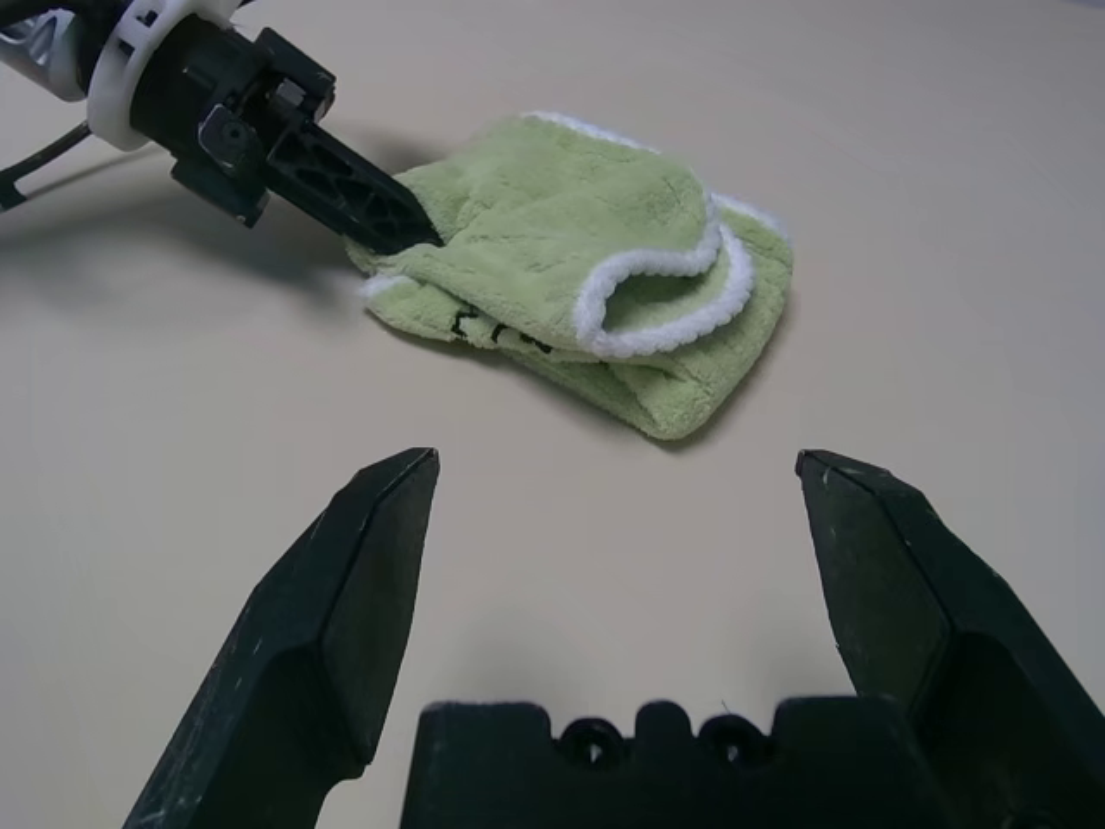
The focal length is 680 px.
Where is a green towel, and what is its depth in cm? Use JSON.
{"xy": [593, 263], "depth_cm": 22.8}
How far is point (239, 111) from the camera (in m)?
0.24
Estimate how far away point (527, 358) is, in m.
0.25
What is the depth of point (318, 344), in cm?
25.0
